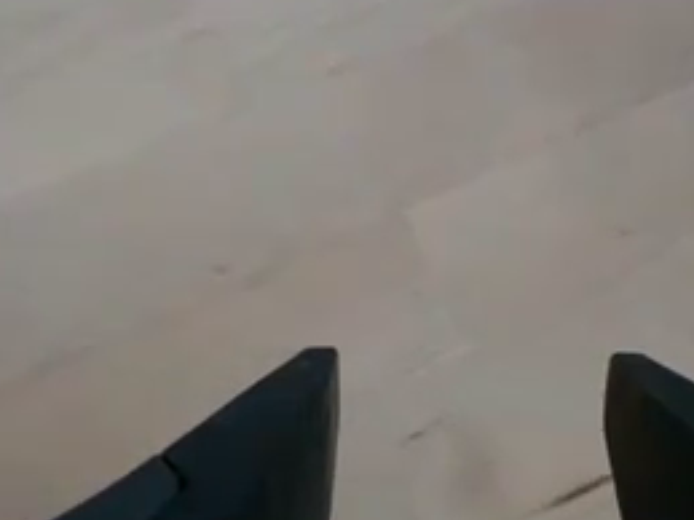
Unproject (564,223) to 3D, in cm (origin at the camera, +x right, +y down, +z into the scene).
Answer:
(7.0, -1.2, 27.4)

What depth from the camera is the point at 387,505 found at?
24.1cm

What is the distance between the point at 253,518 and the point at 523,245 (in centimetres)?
21.2

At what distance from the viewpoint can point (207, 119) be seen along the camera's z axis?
0.833 ft

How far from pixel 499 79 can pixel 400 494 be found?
0.441 feet

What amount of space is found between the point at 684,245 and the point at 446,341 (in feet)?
0.30

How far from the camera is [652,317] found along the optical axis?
274 mm

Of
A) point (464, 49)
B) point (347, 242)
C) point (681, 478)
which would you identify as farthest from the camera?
point (464, 49)

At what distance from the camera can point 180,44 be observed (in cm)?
25.7

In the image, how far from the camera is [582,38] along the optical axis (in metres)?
0.29

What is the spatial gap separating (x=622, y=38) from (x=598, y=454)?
14.2cm

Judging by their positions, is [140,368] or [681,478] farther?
[140,368]

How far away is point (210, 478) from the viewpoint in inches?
2.83

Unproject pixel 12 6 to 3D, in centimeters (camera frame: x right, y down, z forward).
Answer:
(-9.5, -7.2, 24.8)

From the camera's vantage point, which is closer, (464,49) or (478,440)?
(478,440)

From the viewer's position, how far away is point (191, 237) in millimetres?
245

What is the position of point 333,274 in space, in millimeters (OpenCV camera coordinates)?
(-4, 4, 252)

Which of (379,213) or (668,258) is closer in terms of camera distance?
(379,213)

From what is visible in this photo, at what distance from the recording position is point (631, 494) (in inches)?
3.74

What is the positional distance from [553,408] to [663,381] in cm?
16.9

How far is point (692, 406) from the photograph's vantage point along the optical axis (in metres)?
0.09

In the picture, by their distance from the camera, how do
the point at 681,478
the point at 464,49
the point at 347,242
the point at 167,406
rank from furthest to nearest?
1. the point at 464,49
2. the point at 347,242
3. the point at 167,406
4. the point at 681,478

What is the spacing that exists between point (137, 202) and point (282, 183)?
4.1cm
